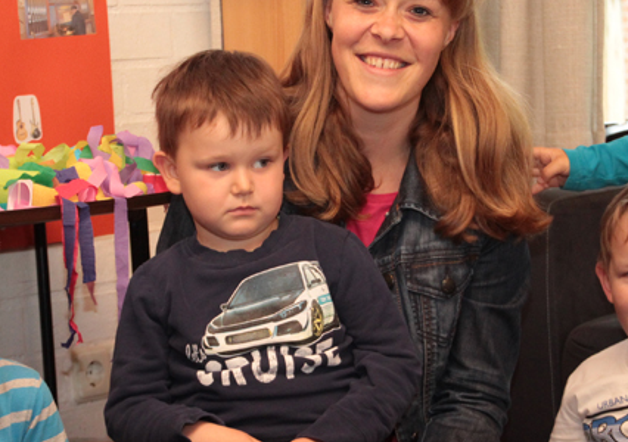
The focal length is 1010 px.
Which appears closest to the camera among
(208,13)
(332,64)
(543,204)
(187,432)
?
(187,432)

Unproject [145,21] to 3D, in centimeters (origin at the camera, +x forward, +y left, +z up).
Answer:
(261, 44, 52)

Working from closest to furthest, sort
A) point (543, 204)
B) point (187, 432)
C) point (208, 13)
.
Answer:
point (187, 432), point (543, 204), point (208, 13)

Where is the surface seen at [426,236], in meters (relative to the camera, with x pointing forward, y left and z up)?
(1.48, -0.16, -0.02)

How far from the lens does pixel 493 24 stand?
2884 millimetres

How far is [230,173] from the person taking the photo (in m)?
1.28

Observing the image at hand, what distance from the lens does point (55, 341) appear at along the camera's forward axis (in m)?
2.50

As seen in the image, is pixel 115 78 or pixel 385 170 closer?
pixel 385 170

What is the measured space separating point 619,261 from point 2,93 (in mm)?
1441

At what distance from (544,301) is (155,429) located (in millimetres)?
1260

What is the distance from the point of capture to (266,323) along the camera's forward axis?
1.24 m

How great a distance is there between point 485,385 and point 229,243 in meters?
0.44

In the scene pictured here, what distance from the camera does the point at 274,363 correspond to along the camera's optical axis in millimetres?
1233

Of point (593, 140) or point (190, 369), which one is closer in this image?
point (190, 369)

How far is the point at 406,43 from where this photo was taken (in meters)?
1.45

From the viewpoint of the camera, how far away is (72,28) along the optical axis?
8.01 ft

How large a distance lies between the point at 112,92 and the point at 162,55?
193mm

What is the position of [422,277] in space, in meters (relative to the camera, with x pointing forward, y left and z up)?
(1.48, -0.16, -0.08)

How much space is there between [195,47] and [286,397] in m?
1.67

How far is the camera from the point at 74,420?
2.51 metres

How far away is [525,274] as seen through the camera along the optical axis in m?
1.53

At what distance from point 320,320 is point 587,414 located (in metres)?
0.55

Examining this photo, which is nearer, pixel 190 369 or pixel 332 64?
pixel 190 369
